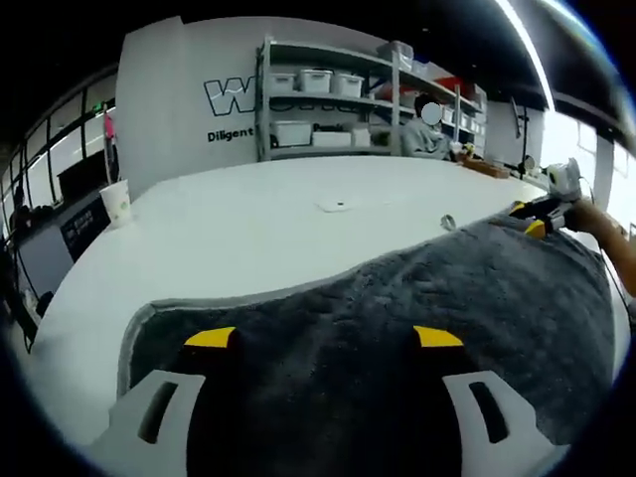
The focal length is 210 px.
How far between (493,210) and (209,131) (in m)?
2.525

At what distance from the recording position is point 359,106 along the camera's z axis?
2.428 m

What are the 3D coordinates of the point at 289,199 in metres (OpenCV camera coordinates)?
(-0.056, -0.066, 0.356)

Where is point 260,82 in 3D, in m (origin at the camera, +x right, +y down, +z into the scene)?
(-0.672, -1.701, 1.792)

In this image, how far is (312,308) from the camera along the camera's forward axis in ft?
0.433

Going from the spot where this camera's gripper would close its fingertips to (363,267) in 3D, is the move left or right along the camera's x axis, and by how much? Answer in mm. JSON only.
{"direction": "right", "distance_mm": 37}

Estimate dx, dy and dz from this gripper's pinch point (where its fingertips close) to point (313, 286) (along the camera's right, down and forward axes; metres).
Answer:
(-0.004, -0.014, 0.030)

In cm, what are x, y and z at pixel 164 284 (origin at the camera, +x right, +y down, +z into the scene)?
(-14.9, 4.4, 15.5)

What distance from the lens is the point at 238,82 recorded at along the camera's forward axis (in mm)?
1786

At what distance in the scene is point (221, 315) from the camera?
4.80 inches

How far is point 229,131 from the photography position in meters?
2.011

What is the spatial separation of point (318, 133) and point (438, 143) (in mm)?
1269

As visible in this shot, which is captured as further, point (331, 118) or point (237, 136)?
point (331, 118)

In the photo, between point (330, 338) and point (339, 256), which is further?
point (339, 256)

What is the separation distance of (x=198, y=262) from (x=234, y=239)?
54 millimetres

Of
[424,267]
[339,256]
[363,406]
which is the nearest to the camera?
[363,406]

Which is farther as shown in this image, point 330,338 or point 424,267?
point 424,267

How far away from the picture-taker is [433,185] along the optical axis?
1.600 feet

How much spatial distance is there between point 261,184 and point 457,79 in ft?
16.621

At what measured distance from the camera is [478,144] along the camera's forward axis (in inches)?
134.75

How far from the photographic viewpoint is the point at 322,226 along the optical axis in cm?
26.3

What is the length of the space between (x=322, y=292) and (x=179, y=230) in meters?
0.241

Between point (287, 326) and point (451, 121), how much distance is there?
12.786ft

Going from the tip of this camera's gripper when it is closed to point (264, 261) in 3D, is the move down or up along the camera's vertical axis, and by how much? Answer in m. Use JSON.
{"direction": "up", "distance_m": 0.028}

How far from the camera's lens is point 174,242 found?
0.224 metres

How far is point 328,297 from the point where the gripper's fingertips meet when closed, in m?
0.021

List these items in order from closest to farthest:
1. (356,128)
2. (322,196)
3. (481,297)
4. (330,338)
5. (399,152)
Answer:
(330,338)
(481,297)
(322,196)
(399,152)
(356,128)
